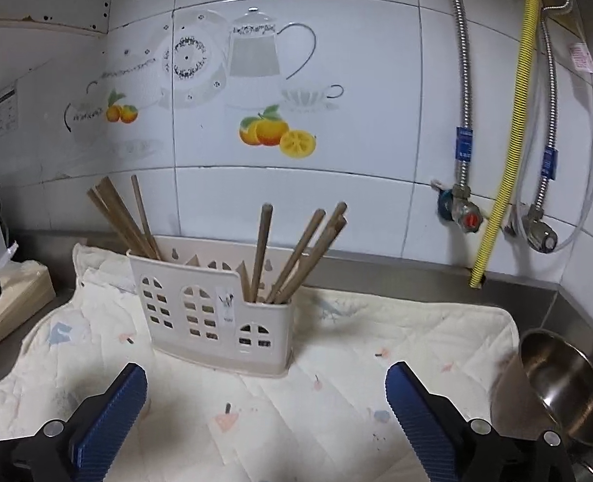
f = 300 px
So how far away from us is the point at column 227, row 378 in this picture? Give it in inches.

About 12.8 in.

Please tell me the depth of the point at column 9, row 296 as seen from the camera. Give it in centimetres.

It's about 34.3 cm away.

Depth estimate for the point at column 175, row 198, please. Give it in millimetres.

It's about 422 mm away.

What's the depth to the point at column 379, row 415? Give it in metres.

Close to 0.285 m.

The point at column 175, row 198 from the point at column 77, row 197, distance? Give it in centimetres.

Somewhere around 21.9 cm.

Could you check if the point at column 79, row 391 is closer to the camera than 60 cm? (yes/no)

Yes

